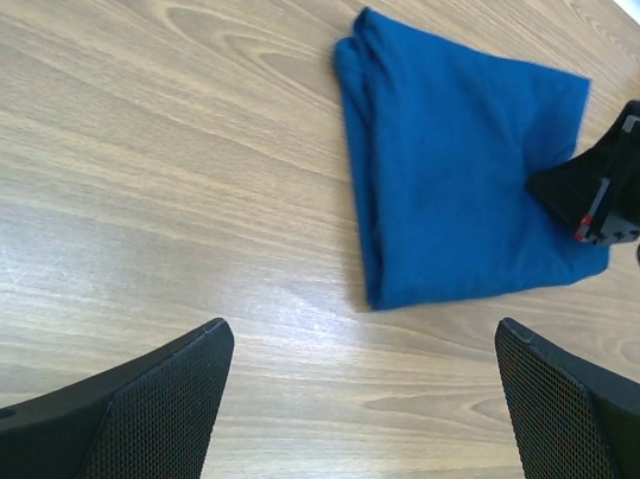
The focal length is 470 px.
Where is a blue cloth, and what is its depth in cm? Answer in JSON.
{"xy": [452, 123], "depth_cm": 37.5}
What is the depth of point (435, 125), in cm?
36.5
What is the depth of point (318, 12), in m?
0.329
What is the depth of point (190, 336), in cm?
13.0
